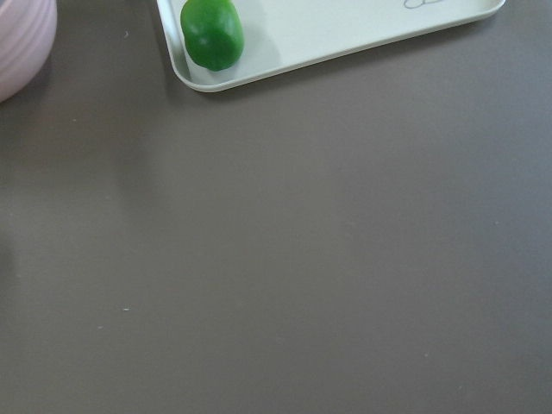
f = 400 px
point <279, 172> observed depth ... 33 cm
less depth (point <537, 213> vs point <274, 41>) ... Point <537, 213>
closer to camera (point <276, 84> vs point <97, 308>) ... Point <97, 308>
